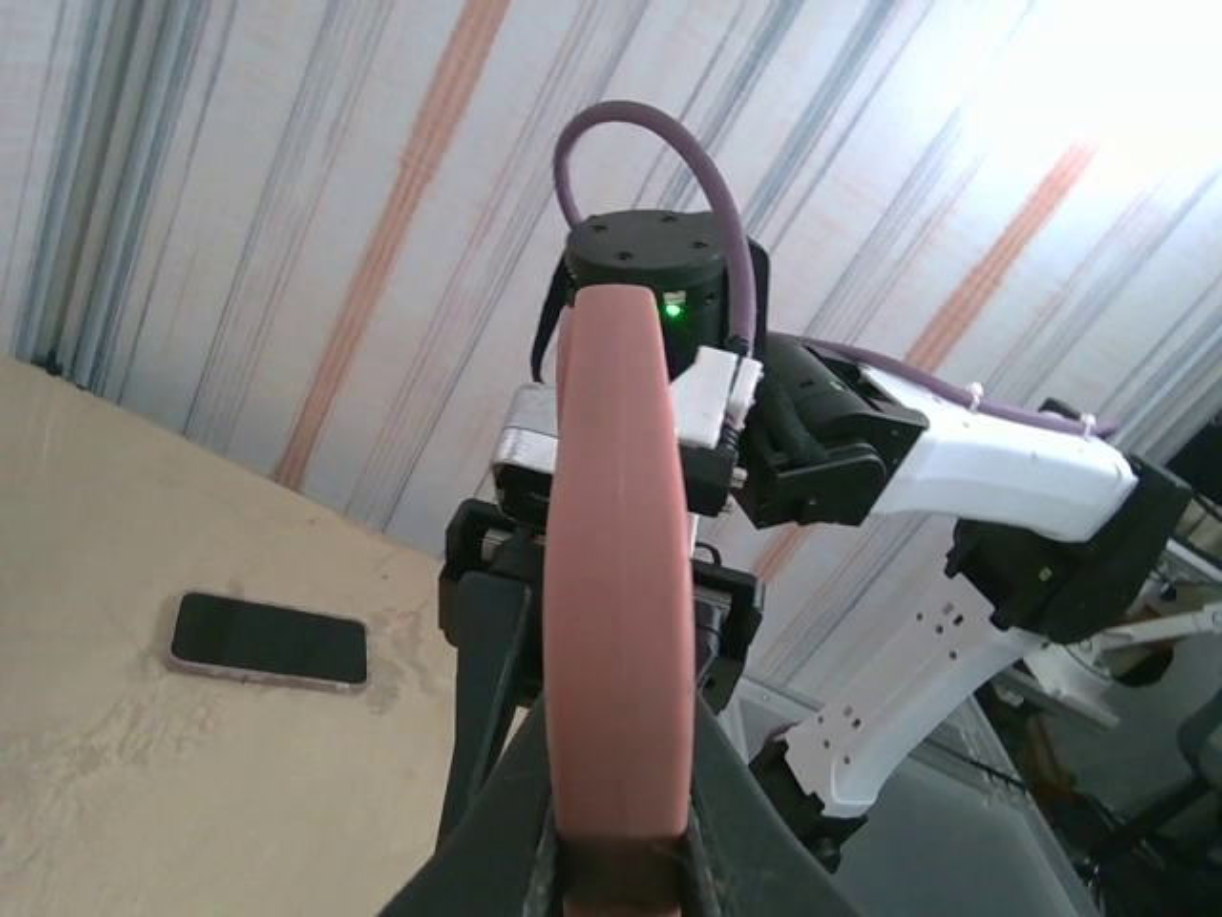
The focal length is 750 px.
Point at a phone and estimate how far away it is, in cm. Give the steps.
Position in the image: (226, 639)
Edges: (173, 629), (366, 657)
Size in the image = sqrt((366 - 173)^2 + (657 - 629)^2) = 195 px
True size ≈ 14.5 cm
Depth = focal length * true size / size in the image = 750 * 14.5 / 195 = 55.8 cm
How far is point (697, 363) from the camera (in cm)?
19.8
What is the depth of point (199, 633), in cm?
55.1
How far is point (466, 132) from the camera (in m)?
0.681
